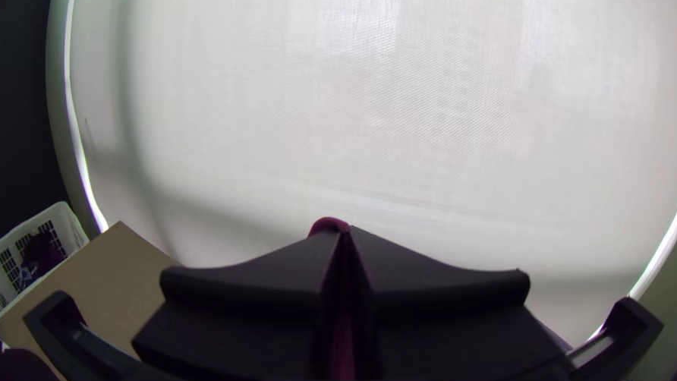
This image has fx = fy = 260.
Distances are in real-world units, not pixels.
Straight-line distance, the spot at (x=483, y=20) to the spot at (x=567, y=137): 8 in.
From the viewpoint of this photo, the spot at (x=334, y=73) is 12 in away.
The camera's distance to the spot at (x=483, y=20) is greater than its distance to the spot at (x=480, y=338) by 7 in.
The spot at (x=361, y=151) and the spot at (x=334, y=73) are 4 in apart.
